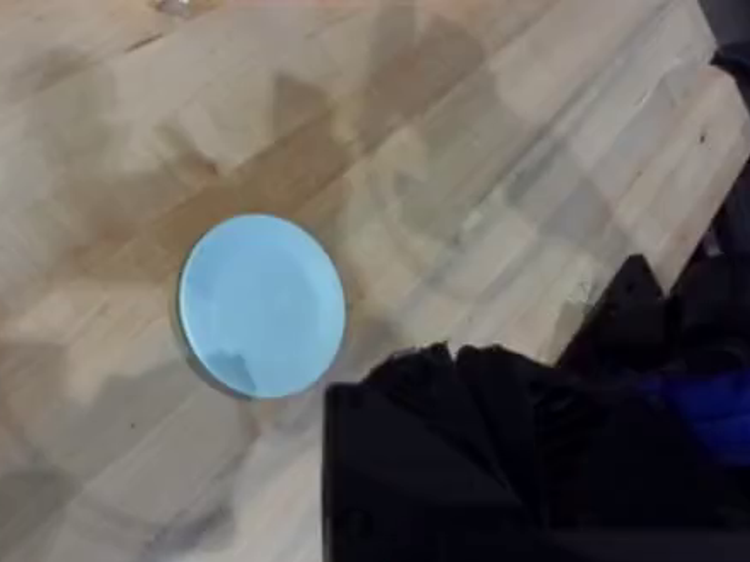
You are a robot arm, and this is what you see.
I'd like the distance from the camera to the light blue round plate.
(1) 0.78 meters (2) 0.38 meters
(2) 0.38 meters
